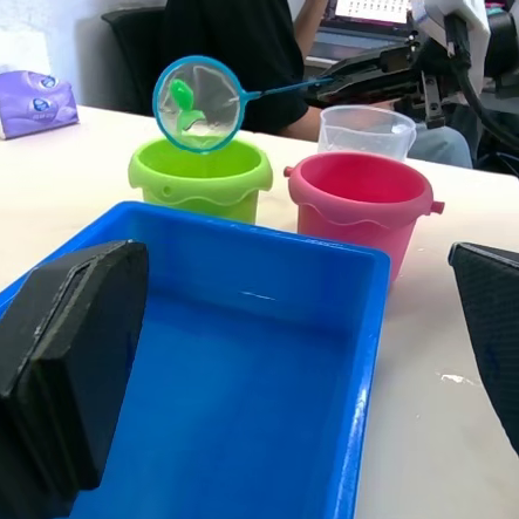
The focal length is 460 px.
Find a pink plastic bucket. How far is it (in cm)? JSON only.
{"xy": [334, 202], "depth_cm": 33.5}
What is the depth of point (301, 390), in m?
0.281
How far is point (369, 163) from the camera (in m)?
0.373
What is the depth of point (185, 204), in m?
0.337
